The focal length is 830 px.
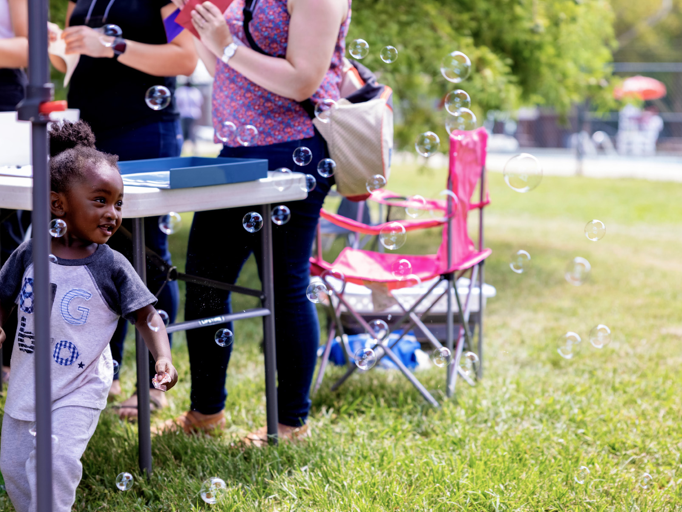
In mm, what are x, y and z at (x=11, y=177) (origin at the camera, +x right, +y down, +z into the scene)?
(-950, -226, 2411)

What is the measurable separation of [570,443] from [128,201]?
5.64 feet

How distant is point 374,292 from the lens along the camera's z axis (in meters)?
3.25

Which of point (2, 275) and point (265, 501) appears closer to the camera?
point (2, 275)

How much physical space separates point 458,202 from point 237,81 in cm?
108

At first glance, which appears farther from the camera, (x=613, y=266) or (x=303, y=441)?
(x=613, y=266)

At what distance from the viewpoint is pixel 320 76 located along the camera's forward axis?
2508 mm

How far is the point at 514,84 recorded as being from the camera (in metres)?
6.34

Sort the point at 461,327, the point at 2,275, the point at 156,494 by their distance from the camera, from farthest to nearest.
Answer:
1. the point at 461,327
2. the point at 156,494
3. the point at 2,275

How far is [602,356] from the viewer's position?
4.07 m

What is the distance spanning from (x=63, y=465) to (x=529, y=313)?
143 inches

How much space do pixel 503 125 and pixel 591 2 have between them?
17.8 meters

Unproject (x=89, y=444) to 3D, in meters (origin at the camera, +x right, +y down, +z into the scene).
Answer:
(-0.81, 0.60, 2.67)

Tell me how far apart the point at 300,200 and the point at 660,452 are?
152 centimetres

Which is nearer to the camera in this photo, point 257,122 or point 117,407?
point 257,122

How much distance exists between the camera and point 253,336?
440cm

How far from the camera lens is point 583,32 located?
6347 mm

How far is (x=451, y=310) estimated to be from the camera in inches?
137

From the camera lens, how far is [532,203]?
1106cm

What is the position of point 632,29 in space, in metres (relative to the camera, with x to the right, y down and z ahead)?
(8.91, -6.92, 25.12)

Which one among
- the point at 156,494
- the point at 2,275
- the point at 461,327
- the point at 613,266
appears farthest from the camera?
the point at 613,266

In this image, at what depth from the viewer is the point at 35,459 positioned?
1521mm

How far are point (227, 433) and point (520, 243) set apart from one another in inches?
220
